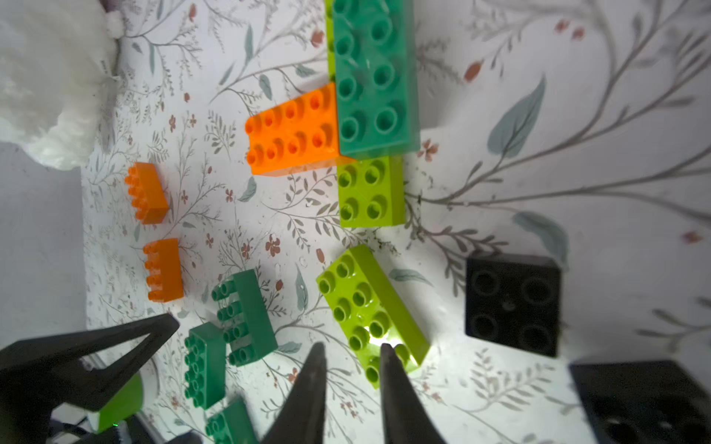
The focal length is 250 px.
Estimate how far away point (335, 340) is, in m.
0.169
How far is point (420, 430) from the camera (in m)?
0.059
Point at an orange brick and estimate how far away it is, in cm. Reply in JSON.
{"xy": [142, 181], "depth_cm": 28.6}
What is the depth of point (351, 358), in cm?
16.3
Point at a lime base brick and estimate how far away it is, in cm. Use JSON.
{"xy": [371, 315], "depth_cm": 13.2}
